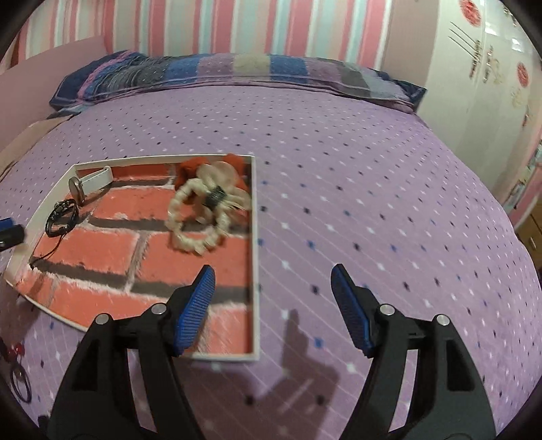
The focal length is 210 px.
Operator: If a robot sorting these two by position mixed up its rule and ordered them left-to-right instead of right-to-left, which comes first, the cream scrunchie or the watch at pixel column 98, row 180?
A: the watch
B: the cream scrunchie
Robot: A
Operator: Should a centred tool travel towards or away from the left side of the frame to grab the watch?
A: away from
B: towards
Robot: B
